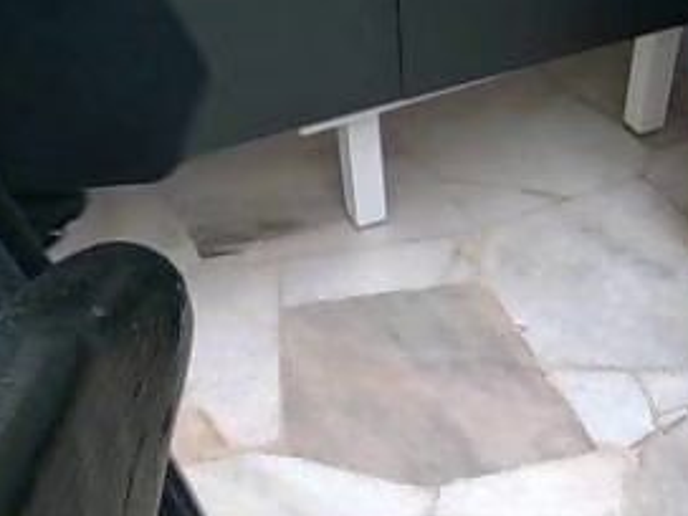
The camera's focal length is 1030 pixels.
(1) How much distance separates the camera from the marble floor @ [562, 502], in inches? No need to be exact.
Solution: 34 inches
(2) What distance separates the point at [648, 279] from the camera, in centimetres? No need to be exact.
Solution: 105 centimetres
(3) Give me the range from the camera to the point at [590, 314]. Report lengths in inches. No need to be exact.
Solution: 40 inches
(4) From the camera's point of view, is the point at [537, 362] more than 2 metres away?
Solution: No
